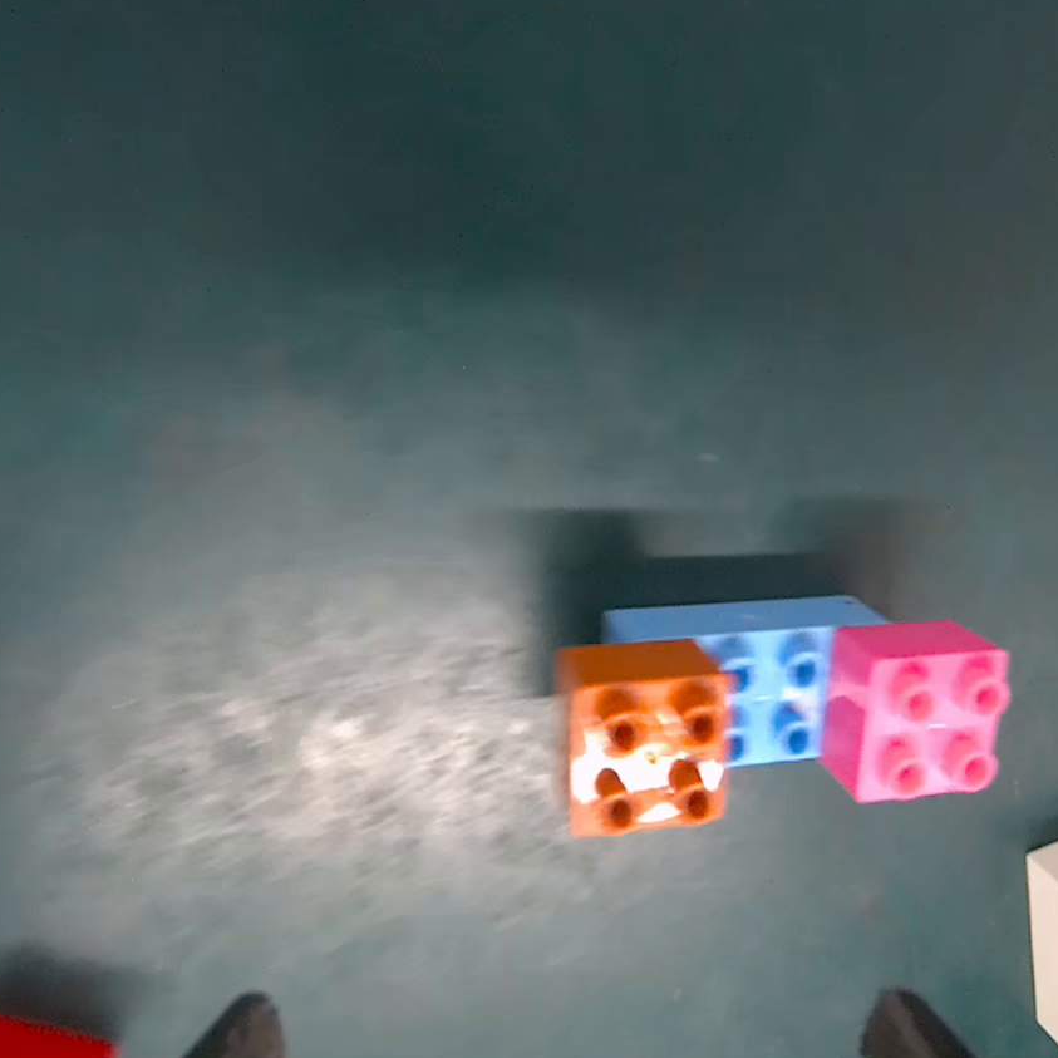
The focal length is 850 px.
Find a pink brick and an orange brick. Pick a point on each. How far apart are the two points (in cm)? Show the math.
Pink brick: at (923, 679), depth ~ 17.3 cm
Orange brick: at (645, 694), depth ~ 16.5 cm
Difference across the image ~ 5.8 cm
Depth difference = 17.3 - 16.5 = 0.8 cm
Distance = sqrt(difference across the image**2 + depth difference**2) = sqrt(5.8**2 + 0.8**2) = 5.9 cm
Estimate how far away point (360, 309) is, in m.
0.168
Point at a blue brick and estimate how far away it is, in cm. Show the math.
Pixel: (772, 643)
Edge pixels: (744, 603), (754, 764)
Size in the image = sqrt((754 - 744)**2 + (764 - 603)**2) = 161 px
Actual size ~ 3.4 cm
Distance from the camera = focal length * actual size / size in the image = 850 * 3.4 / 161 = 18.0 cm
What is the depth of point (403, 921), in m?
0.209
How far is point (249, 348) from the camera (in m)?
0.166
